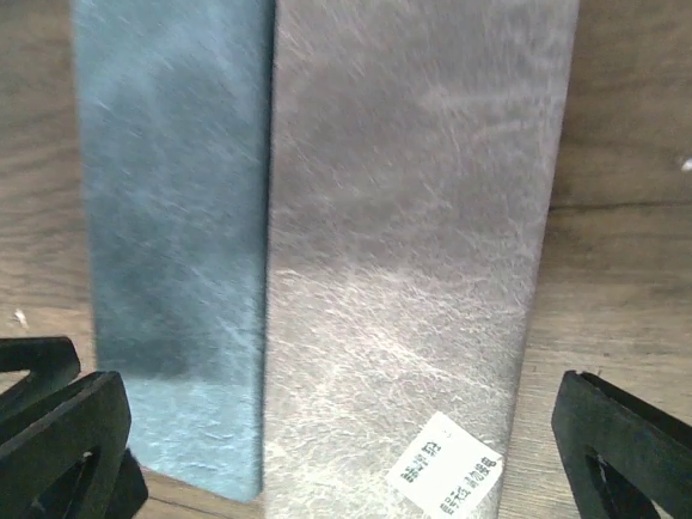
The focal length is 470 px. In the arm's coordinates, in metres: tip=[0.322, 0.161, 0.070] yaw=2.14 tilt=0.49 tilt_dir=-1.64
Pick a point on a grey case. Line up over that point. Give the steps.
Grey case: pixel (422, 61)
Where the gripper would land: (376, 358)
Gap right in the picture ~ 0.010 m
Gap up in the picture ~ 0.069 m
Picture right, in the arm's axes = (cos(yaw), sin(yaw)) = (cos(2.14), sin(2.14)) = (-0.539, 0.842)
Picture up, in the arm's axes = (-sin(yaw), cos(yaw)) = (-0.842, -0.539)
Move = gap right * picture right + gap up * picture up = 0.010 * (-0.539, 0.842) + 0.069 * (-0.842, -0.539) = (-0.063, -0.029) m
New position = tip + move = (0.322, 0.161) + (-0.063, -0.029) = (0.259, 0.132) m
Length of the move = sqrt((-0.063)**2 + (-0.029)**2) = 0.069 m
Lined up before the move (within 0.02 m)? 0.069 >= 0.02, so no
